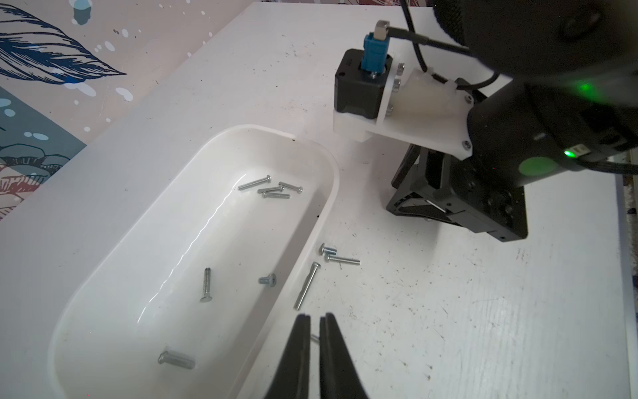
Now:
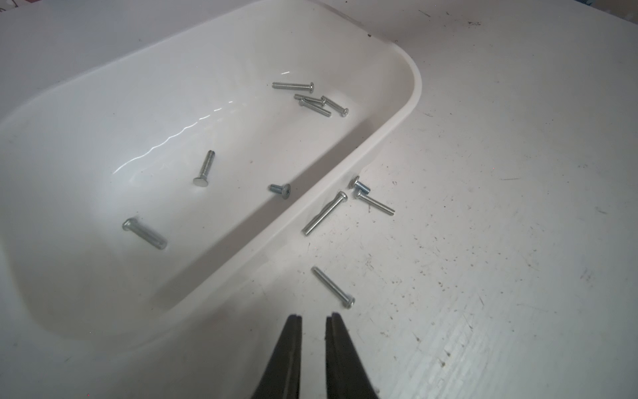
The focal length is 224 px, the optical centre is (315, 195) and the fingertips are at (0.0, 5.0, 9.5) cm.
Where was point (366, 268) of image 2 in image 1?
[351, 319]
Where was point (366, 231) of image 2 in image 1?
[343, 287]
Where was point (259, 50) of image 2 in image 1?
[219, 170]
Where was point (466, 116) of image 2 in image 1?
[395, 151]
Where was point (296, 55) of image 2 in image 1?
[248, 160]
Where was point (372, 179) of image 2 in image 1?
[337, 238]
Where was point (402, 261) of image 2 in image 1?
[376, 301]
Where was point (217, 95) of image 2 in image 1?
[200, 215]
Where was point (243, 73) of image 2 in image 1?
[213, 192]
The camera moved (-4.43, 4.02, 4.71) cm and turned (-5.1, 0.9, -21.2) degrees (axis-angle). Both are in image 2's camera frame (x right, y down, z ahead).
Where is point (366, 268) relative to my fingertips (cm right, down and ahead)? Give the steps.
Same point in image 1: (351, 319)
Lens distortion: small
With the camera's turn undone = (351, 319) rotated by (5.1, -0.9, 21.2) degrees = (304, 298)
Parallax in x = 304 - 366 = -62 px
Pixels from centre = 304 - 315 = -11 px
Depth = (focal length * move right - pixels from centre * move ahead) / parallax = (224 * (-4.43) - (-11) * 4.71) / (-62) = (-992.32 - (-51.81)) / (-62) = -940.51 / (-62) = 15.2 cm
Right of the camera: about 3.5 cm
Down from the camera: about 4.6 cm
From the fingertips = (right, down, depth) - fingertips = (3.5, 4.6, 15.2) - (0.0, 5.0, 9.5) = (3.5, -0.4, 5.7) cm
Between the fingers? no
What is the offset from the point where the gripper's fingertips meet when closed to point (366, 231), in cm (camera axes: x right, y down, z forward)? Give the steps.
Same point in image 1: (343, 287)
Lens distortion: small
With the camera's turn undone = (343, 287) rotated by (5.1, -0.9, 21.2) degrees = (308, 268)
Parallax in x = 308 - 366 = -58 px
Pixels from centre = 308 - 315 = -7 px
Depth = (focal length * move right - pixels from centre * move ahead) / parallax = (224 * (-4.43) - (-7) * 4.71) / (-58) = (-992.32 - (-32.97)) / (-58) = -959.35 / (-58) = 16.5 cm
Right of the camera: about 3.8 cm
Down from the camera: about 2.5 cm
From the fingertips = (right, down, depth) - fingertips = (3.8, 2.5, 16.5) - (0.0, 5.0, 9.5) = (3.8, -2.5, 7.0) cm
Between the fingers? no
